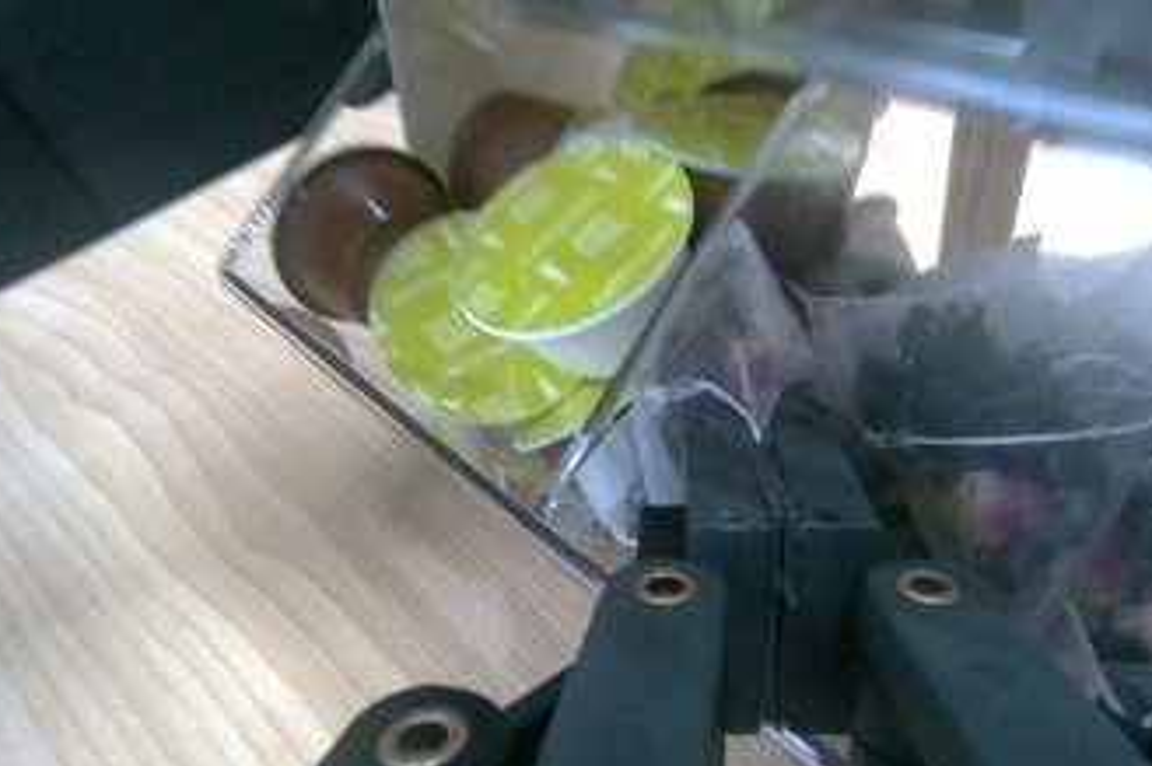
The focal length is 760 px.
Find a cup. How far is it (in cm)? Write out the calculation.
Pixel: (369, 194)
Edge pixels: (296, 294), (403, 156)
Size in pixels = √((403 − 296)² + (294 − 156)²) = 175 px
Actual size ≈ 4.7 cm
Depth = focal length × actual size ÷ size in pixels = 760 × 4.7 ÷ 175 = 20.4 cm
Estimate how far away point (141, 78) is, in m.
0.890
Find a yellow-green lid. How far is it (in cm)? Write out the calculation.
Pixel: (460, 369)
Edge pixels: (399, 244), (512, 421)
Size in pixels = √((512 − 399)² + (421 − 244)²) = 210 px
Actual size ≈ 5.0 cm
Depth = focal length × actual size ÷ size in pixels = 760 × 5.0 ÷ 210 = 18.1 cm
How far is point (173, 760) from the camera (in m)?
0.190
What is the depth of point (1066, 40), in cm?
8.9
